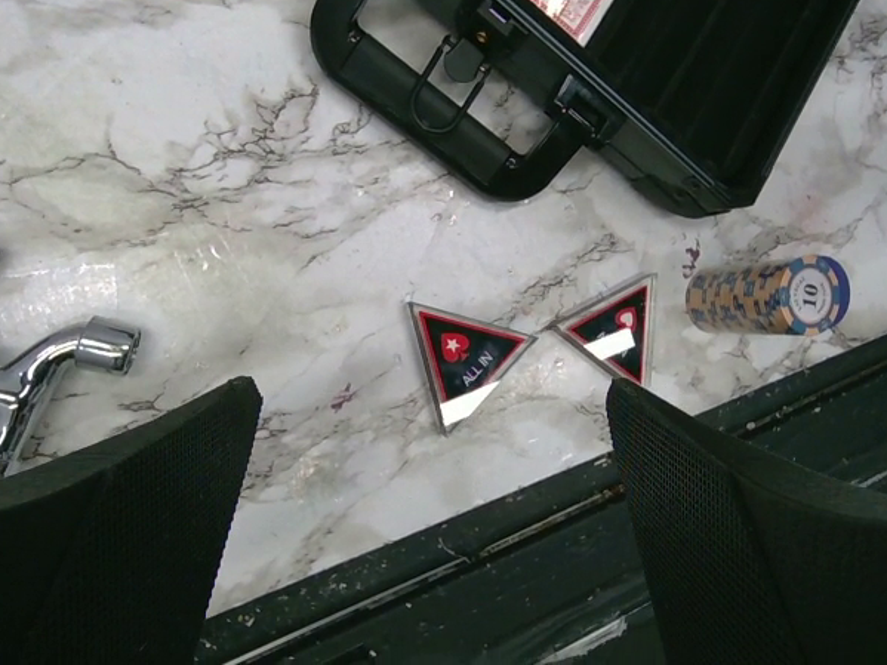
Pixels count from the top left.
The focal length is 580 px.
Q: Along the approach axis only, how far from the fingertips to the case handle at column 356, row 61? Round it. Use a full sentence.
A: Only counting the approach direction, the case handle at column 356, row 61 is forward of the fingertip plane by 0.18 metres.
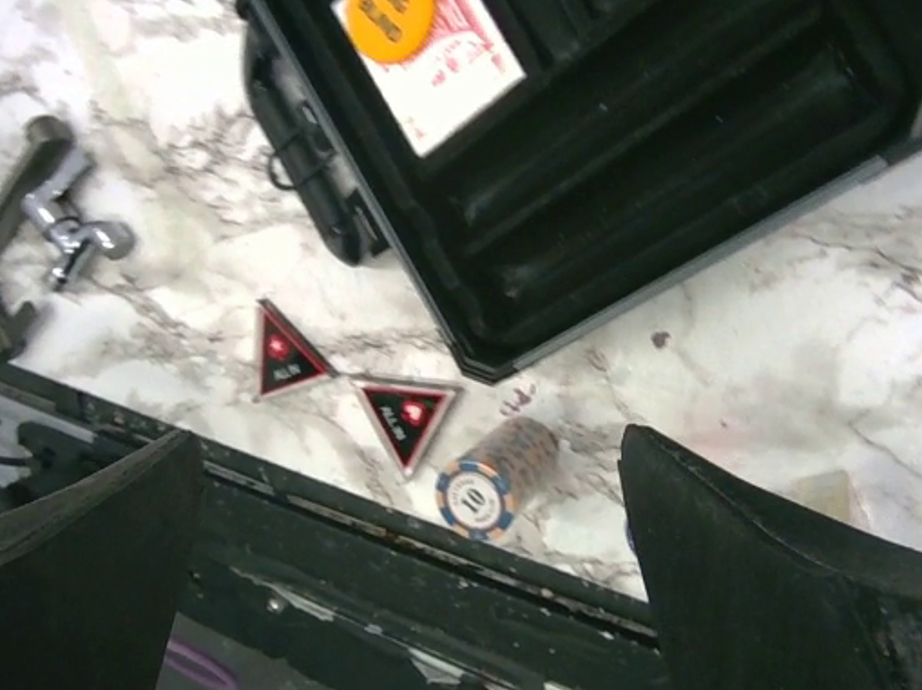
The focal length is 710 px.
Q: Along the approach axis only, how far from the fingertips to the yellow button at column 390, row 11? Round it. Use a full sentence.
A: Only counting the approach direction, the yellow button at column 390, row 11 is forward of the fingertip plane by 0.26 metres.
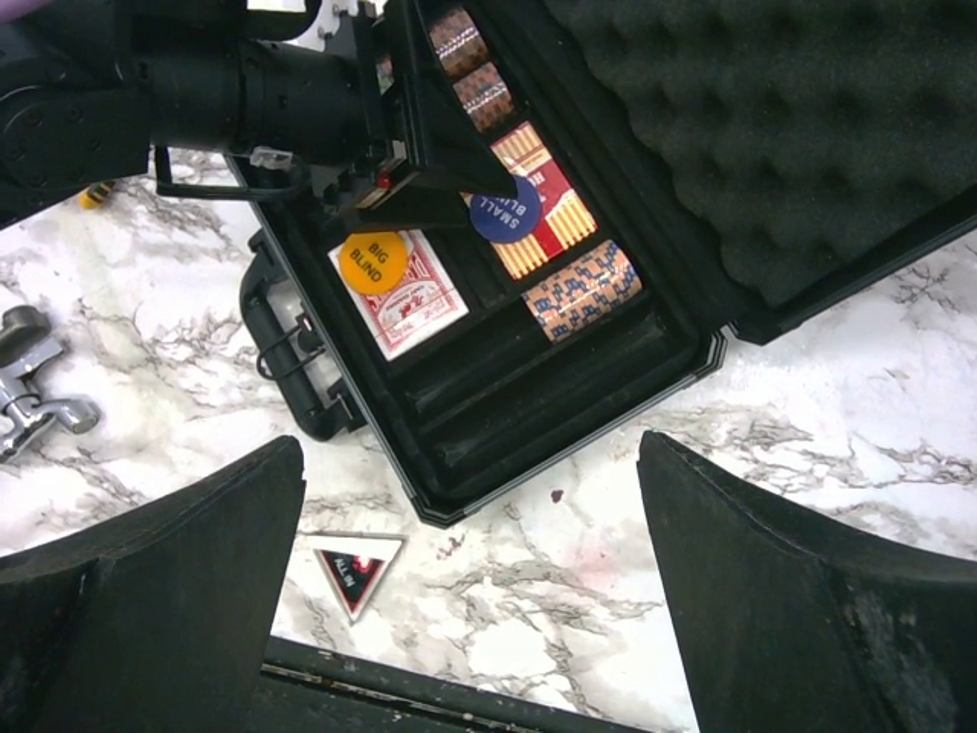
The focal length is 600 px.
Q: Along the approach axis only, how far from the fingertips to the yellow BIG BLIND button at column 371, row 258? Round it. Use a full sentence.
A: Only counting the approach direction, the yellow BIG BLIND button at column 371, row 258 is forward of the fingertip plane by 0.24 metres.
